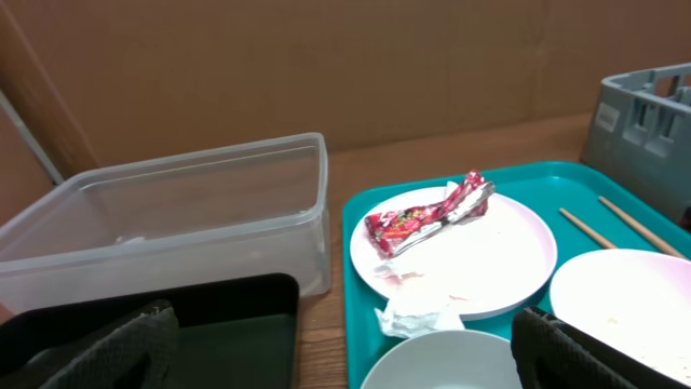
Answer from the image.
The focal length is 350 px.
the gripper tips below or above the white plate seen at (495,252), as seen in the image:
Below.
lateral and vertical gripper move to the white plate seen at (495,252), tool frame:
5.6 inches to the right, 4.8 inches down.
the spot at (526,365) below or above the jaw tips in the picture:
Below.
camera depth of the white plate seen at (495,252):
13.1 inches.
